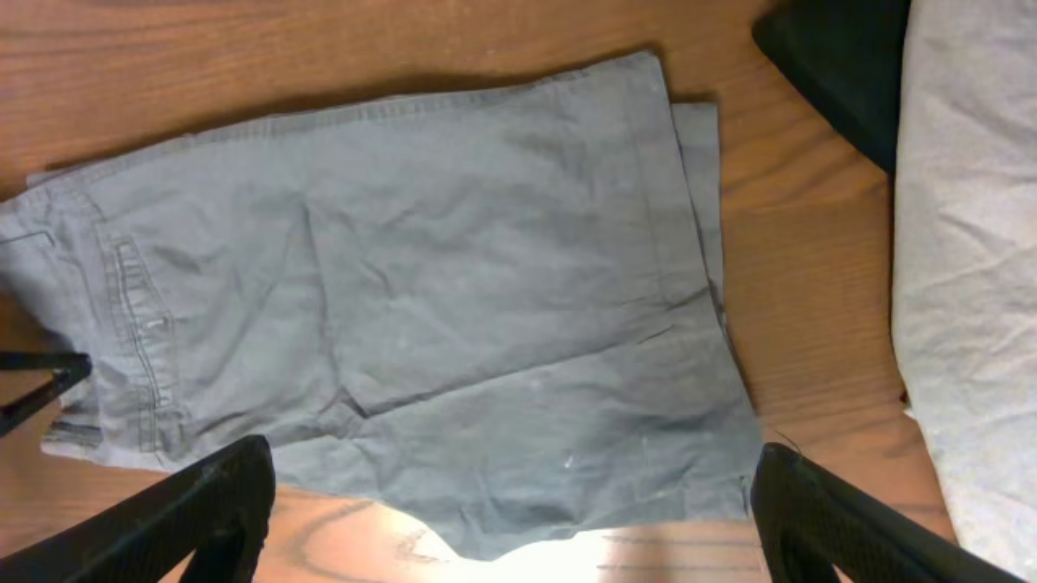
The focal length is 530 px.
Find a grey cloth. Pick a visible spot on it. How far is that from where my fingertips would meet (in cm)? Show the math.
Where the fingertips would meet: at (512, 482), depth: about 9.5 cm
Grey cloth: at (386, 282), depth: about 39.3 cm
Ahead = object depth - fingertip depth = 39.3 - 9.5 = 29.8 cm
Right of the fingertips: about -9.5 cm
Down from the fingertips: about -4.0 cm
Total distance = sqrt(ahead^2 + right^2 + down^2) = sqrt(29.8^2 + (-9.5)^2 + (-4.0)^2) = 31.5 cm
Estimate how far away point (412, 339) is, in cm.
39.7
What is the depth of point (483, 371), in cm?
39.2
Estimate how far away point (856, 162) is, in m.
0.336
